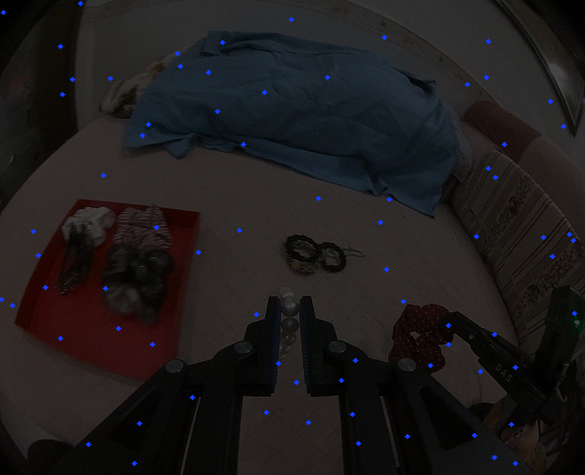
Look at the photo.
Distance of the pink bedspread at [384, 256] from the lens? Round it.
about 42 centimeters

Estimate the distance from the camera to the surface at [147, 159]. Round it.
about 41 centimeters

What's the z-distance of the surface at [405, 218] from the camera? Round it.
about 54 centimeters

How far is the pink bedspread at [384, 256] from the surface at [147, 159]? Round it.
about 56 centimeters

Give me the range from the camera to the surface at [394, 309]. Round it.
about 33 centimeters

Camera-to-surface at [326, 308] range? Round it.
about 30 centimeters

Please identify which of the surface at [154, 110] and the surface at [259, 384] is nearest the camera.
the surface at [259, 384]

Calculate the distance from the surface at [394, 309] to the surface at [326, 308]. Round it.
about 13 centimeters

